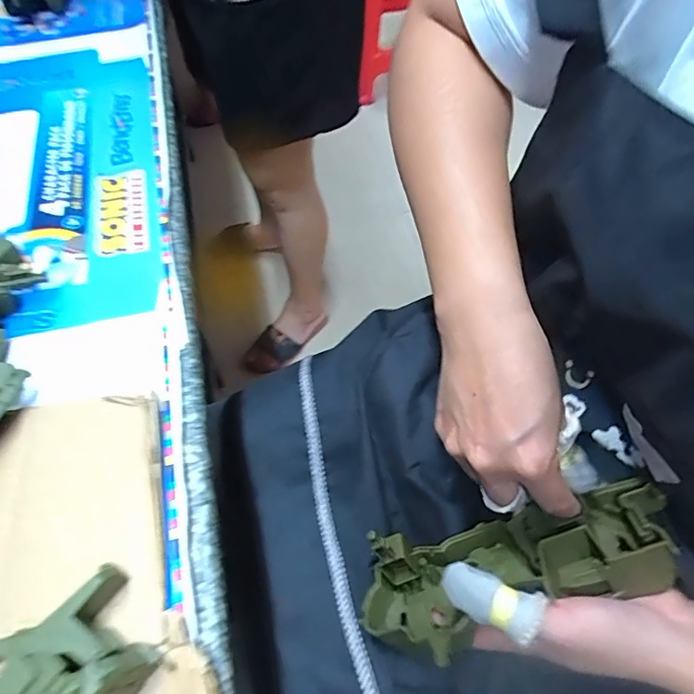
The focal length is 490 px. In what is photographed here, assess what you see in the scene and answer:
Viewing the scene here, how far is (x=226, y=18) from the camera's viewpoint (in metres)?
0.578

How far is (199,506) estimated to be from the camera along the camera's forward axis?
0.246 m

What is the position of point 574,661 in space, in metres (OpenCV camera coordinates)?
(0.117, 0.163, 0.254)

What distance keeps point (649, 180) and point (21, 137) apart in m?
0.485

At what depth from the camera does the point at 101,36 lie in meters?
0.488

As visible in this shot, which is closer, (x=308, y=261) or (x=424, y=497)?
(x=424, y=497)

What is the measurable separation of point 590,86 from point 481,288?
0.327ft

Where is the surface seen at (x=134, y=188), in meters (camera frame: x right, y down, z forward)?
(-0.165, -0.121, 0.377)

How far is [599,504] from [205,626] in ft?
0.777

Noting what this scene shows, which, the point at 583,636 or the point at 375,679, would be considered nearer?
the point at 583,636

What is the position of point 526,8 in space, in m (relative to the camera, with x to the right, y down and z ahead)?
(0.086, -0.163, 0.258)

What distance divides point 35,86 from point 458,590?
539 millimetres

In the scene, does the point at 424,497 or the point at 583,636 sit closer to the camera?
the point at 583,636

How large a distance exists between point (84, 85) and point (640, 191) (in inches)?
18.34

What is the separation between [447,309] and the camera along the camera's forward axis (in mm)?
271

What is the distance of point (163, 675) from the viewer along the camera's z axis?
0.641 ft

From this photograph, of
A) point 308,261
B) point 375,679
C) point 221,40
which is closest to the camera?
point 375,679

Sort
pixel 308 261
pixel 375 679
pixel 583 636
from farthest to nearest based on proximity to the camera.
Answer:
pixel 308 261
pixel 375 679
pixel 583 636

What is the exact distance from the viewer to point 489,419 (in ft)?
0.832

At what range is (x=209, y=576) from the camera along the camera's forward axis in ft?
0.746

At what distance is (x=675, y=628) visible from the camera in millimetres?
248

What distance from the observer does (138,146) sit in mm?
408

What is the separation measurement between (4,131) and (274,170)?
1.414ft
